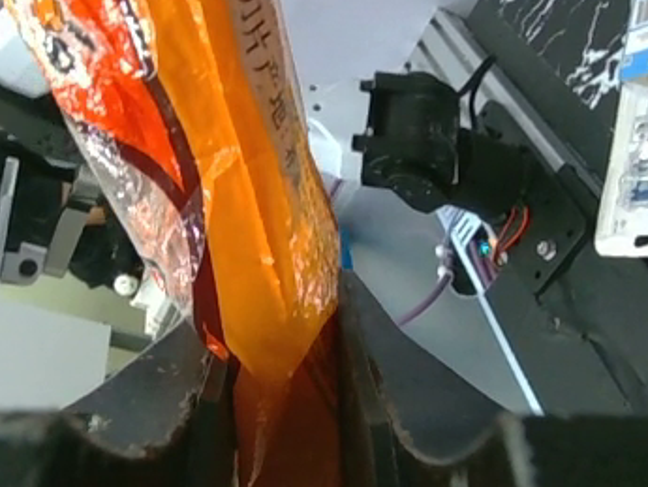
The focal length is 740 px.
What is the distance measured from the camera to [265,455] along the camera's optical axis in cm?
10.3

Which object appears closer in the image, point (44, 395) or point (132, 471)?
point (132, 471)

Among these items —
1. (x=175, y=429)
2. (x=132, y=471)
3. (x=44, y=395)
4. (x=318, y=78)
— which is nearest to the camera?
(x=132, y=471)

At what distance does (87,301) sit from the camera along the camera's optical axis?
2.992m

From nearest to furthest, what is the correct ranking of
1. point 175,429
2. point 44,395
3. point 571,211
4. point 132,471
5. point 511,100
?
point 132,471 → point 175,429 → point 571,211 → point 511,100 → point 44,395

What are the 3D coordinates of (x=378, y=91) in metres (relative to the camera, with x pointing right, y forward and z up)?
(0.039, 0.526, 0.110)

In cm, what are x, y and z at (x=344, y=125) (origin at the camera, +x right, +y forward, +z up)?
(1.5, 52.0, 8.4)

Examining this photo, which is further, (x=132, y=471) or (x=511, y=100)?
(x=511, y=100)

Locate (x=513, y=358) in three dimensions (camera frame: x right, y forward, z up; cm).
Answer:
(13.9, 55.1, -8.3)

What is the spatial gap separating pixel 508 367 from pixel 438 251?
0.148 meters

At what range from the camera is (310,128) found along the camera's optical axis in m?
0.523

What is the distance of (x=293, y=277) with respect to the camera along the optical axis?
0.306 feet

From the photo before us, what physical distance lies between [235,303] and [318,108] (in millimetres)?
445

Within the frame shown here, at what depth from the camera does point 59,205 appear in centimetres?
89.4

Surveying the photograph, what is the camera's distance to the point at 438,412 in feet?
0.251

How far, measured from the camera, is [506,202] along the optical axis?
0.572 meters

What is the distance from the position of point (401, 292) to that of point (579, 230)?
0.790ft

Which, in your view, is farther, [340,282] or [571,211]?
[571,211]

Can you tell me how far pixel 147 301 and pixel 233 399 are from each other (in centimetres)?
146.4

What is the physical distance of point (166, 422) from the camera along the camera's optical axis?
72 mm

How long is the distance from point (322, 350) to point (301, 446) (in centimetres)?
1.4

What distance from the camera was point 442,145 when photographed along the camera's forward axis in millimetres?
516
